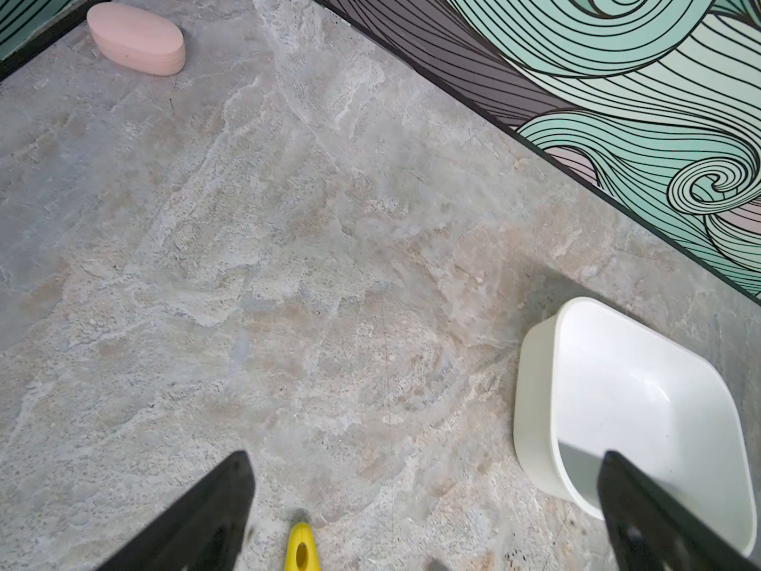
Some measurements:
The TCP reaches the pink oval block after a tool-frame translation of 222 millimeters to the left, 105 millimeters up and 254 millimeters forward.
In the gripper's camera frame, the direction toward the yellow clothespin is down.
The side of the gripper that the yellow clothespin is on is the left.
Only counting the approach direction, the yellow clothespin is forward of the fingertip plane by 61 millimeters.
